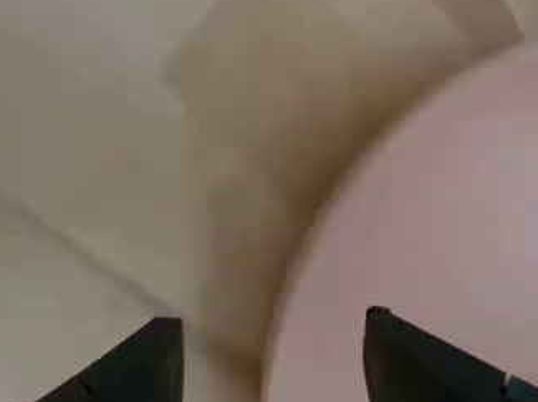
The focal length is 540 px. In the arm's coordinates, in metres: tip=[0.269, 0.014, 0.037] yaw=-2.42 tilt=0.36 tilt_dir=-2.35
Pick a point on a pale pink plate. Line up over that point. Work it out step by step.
Pale pink plate: pixel (515, 225)
Spot straight below the gripper: (207, 248)
Gap right in the picture ~ 0.115 m
Gap up in the picture ~ -0.005 m (as if seen from straight overhead; perspective puts the point's pixel above the landing spot)
Picture right, in the arm's axes = (cos(yaw), sin(yaw)) = (cos(-2.42), sin(-2.42)) = (-0.751, -0.661)
Picture up, in the arm's axes = (-sin(yaw), cos(yaw)) = (0.661, -0.751)
Move = gap right * picture right + gap up * picture up = 0.115 * (-0.751, -0.661) + (-0.005) * (0.661, -0.751) = (-0.090, -0.072) m
Goal = tip + move = (0.269, 0.014) + (-0.090, -0.072) = (0.179, -0.058) m
Length of the move = sqrt((-0.090)**2 + (-0.072)**2) = 0.115 m
Lined up before the move (within 0.02 m)? 0.115 >= 0.02, so no
